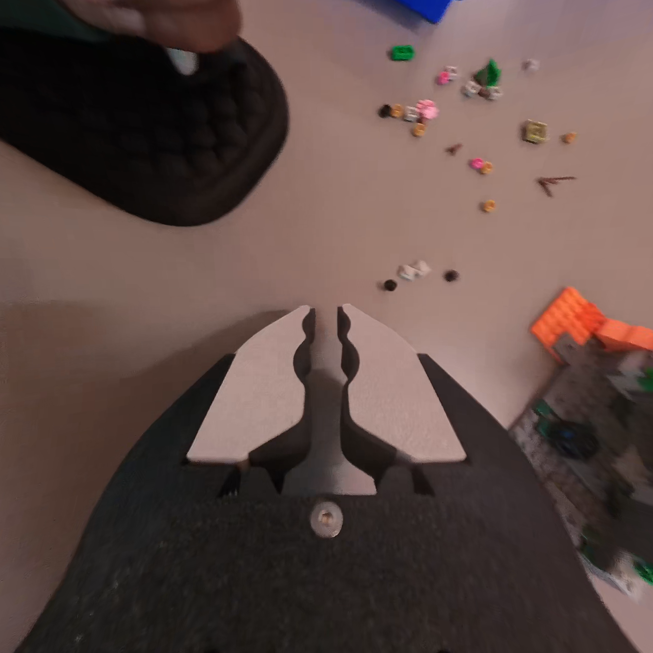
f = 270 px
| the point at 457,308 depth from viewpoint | 18 centimetres. |
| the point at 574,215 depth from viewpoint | 21 centimetres. |
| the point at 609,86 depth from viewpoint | 24 centimetres. |
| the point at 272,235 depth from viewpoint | 17 centimetres. |
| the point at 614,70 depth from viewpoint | 25 centimetres. |
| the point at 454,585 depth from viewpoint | 4 centimetres. |
